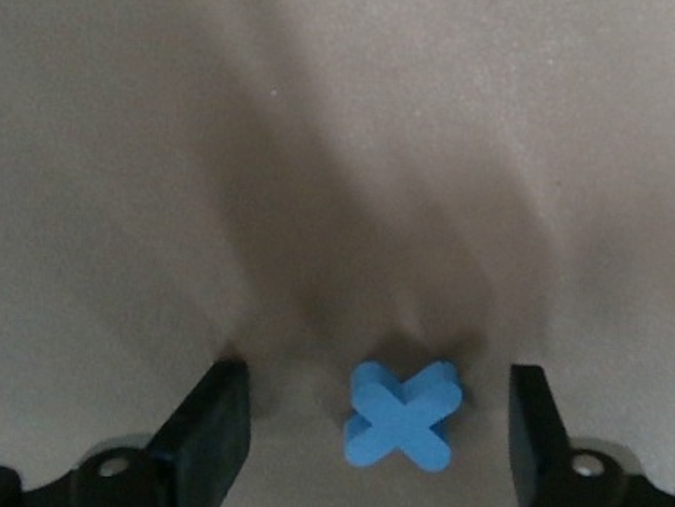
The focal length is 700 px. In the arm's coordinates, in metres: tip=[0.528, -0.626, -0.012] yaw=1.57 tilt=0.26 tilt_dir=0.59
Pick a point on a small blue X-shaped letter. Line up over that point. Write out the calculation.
Small blue X-shaped letter: pixel (403, 415)
Going straight down, the gripper lands at: (376, 423)
Gap right in the picture ≈ 0.005 m
Gap up in the picture ≈ 0.011 m
Picture right, in the arm's axes = (cos(yaw), sin(yaw)) = (cos(1.57), sin(1.57)) = (0.001, 1.000)
Picture up, in the arm's axes = (-sin(yaw), cos(yaw)) = (-1.000, 0.001)
Move = gap right × picture right + gap up × picture up = 0.005 × (0.001, 1.000) + 0.011 × (-1.000, 0.001) = (-0.011, 0.005) m
Target = tip + move = (0.528, -0.626) + (-0.011, 0.005) = (0.517, -0.621) m
Length of the move = √((-0.011)² + 0.005²) = 0.012 m
Lined up already (within 0.02 m)? 0.012 < 0.02, so yes
